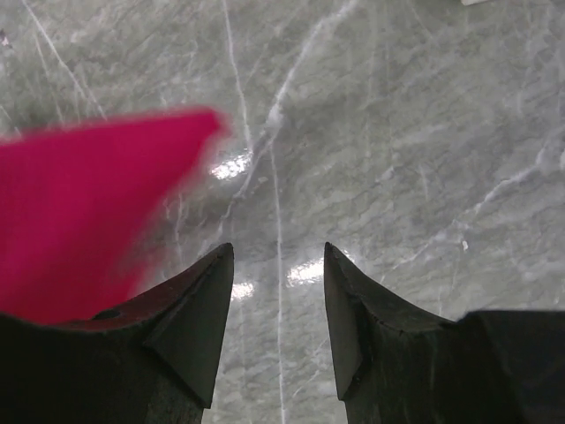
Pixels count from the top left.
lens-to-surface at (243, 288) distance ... 33.9 cm.
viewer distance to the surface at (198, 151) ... 31.7 cm.
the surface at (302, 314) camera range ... 32.9 cm.
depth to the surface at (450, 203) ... 27.1 cm.
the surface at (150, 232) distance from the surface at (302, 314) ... 17.3 cm.
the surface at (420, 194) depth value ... 27.5 cm.
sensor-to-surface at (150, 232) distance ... 35.3 cm.
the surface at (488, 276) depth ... 27.6 cm.
